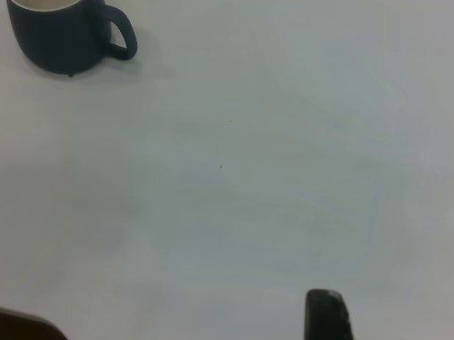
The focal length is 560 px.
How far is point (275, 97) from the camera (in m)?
0.573
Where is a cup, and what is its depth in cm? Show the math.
Pixel: (60, 17)
Edge pixels: (12, 28), (104, 1)
Span in the image = sqrt((104 - 12)^2 + (28 - 1)^2) = 96 px
Actual span ≈ 9.3 cm
Distance from the camera = focal length * actual span / span in the image = 560 * 9.3 / 96 = 54.2 cm
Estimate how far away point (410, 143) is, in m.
0.549
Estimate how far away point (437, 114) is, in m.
0.567
